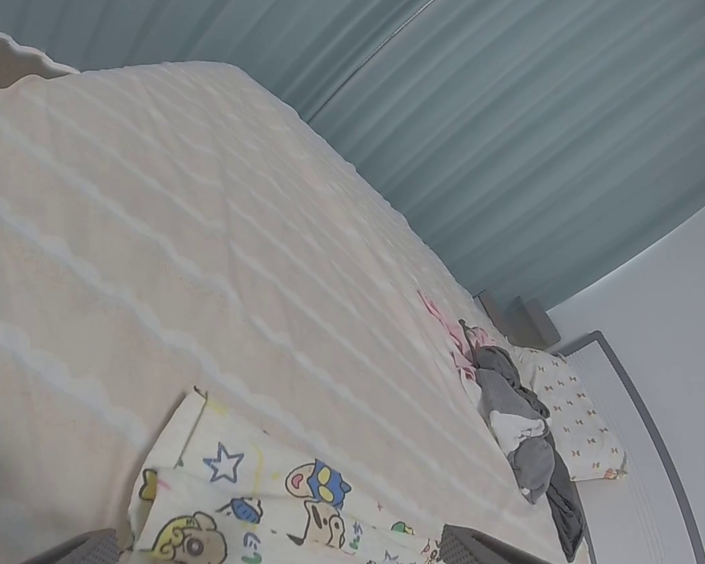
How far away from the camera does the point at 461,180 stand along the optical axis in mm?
1562

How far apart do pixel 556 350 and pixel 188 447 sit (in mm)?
2116

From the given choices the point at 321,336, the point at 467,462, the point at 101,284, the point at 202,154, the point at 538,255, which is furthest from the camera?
the point at 538,255

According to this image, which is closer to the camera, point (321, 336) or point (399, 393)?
point (321, 336)

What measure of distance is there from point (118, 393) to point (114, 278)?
90mm

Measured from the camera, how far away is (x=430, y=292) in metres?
0.917

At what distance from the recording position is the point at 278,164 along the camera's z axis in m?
0.637

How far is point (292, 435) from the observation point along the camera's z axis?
24.4 centimetres

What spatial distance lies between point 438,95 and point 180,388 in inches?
58.16

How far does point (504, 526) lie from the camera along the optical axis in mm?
459

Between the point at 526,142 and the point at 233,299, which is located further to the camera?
the point at 526,142

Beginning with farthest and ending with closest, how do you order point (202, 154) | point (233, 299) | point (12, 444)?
point (202, 154) > point (233, 299) > point (12, 444)

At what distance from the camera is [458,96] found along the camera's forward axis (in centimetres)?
134.9

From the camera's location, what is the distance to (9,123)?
8.25 inches

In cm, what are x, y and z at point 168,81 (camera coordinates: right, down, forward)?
(-30.8, -38.4, 54.6)

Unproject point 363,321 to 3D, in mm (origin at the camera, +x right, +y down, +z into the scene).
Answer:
(15, 53, 476)

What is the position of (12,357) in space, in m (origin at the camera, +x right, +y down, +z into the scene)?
(-0.172, 0.029, 0.120)

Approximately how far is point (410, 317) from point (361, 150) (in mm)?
1014

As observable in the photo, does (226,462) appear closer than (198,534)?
No

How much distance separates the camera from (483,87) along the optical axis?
4.372 ft

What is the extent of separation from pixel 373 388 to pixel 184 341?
0.238 meters

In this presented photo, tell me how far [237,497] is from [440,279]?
1.077 metres

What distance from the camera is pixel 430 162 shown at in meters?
1.501
